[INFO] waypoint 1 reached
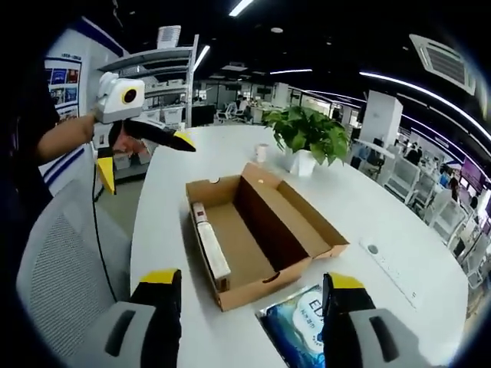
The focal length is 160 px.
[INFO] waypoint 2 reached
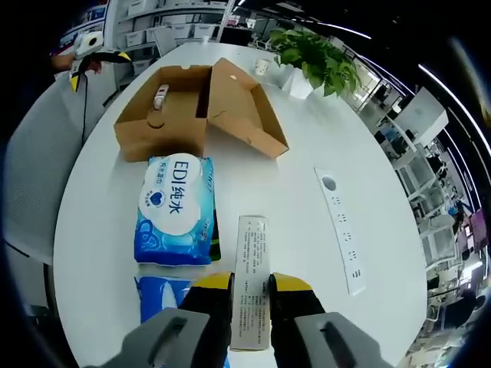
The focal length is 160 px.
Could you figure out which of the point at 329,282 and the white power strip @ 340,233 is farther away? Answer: My answer is the white power strip @ 340,233.
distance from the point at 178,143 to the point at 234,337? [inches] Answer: Close to 10.1 inches.
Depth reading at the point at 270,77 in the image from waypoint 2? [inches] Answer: It's about 24.1 inches away.
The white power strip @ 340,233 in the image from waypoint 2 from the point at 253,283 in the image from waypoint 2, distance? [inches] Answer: 10.1 inches
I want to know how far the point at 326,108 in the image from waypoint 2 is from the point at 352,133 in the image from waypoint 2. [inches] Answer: Around 6.4 inches, point to point.
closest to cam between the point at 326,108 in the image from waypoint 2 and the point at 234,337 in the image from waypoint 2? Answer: The point at 234,337 in the image from waypoint 2, it seems.
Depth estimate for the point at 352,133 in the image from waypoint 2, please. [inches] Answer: I'd say 22.2 inches.
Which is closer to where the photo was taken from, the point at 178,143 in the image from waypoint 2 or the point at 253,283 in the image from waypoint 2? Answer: The point at 253,283 in the image from waypoint 2, it seems.
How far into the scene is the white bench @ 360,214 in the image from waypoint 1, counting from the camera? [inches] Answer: 19.7 inches from the camera.
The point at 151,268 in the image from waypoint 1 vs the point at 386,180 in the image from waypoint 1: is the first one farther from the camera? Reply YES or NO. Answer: NO.
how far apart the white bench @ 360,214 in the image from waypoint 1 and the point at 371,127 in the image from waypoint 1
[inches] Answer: They're about 202.2 inches apart.
